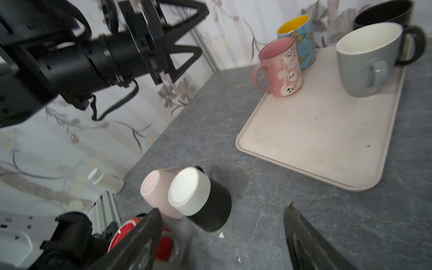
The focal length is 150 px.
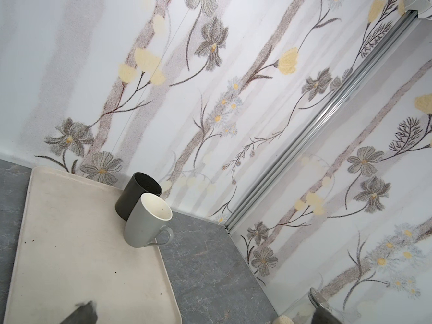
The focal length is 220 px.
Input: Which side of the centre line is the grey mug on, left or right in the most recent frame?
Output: left
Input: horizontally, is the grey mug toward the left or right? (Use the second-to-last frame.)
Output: right
